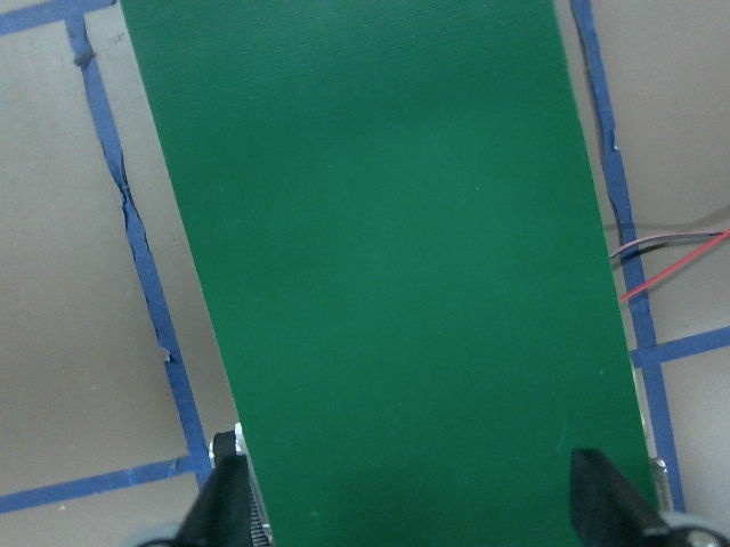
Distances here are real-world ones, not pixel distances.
<question>Checking: how far is the spot at pixel (606, 480) from the spot at pixel (463, 231)?</question>
<answer>96 mm</answer>
<question>Checking: how far is the spot at pixel (665, 173) from the spot at pixel (232, 411)?</question>
<answer>250 mm</answer>
<question>Checking: how far is the spot at pixel (112, 131) from the spot at pixel (325, 459)?</question>
<answer>189 mm</answer>
<question>If I'm looking through this camera, how far away is the spot at pixel (112, 131)?</question>
<answer>262 mm</answer>
<question>Along the viewing direction, how far away is the spot at pixel (232, 411)?</question>
<answer>278 mm</answer>
